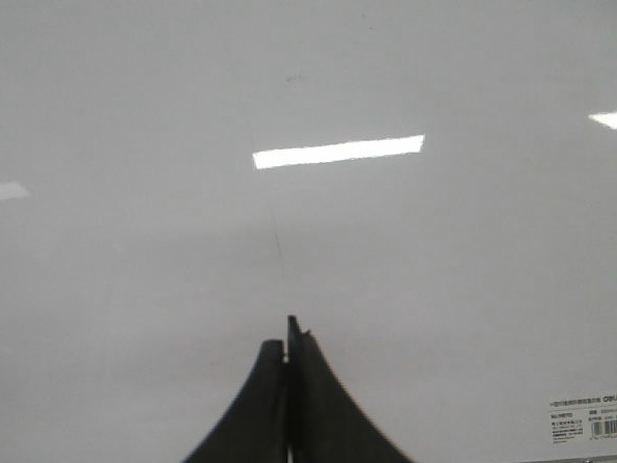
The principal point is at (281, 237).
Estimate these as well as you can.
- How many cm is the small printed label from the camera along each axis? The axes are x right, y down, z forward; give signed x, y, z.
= (18.4, 11.1, 31.0)
